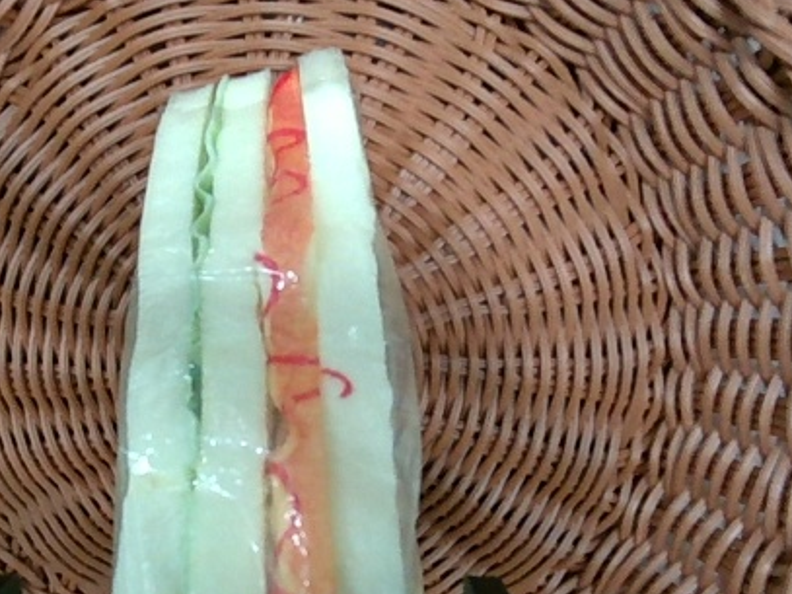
When the basket at pixel (612, 261) is moved to the sandwich at pixel (261, 452), does it go right or left in the photo? Return JSON.
=> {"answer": "left"}
Assuming the basket at pixel (612, 261) stays put, should the sandwich at pixel (261, 452) be carried down or up in the picture to reach it? Return JSON.
=> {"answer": "up"}
Moving 3 inches along the pointing direction, do the gripper's fingertips undershoot the basket at pixel (612, 261)? Return JSON.
=> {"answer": false}
Destination is the basket at pixel (612, 261). Moving the sandwich at pixel (261, 452) there: closer to the camera or farther from the camera? Return JSON.
=> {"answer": "farther"}
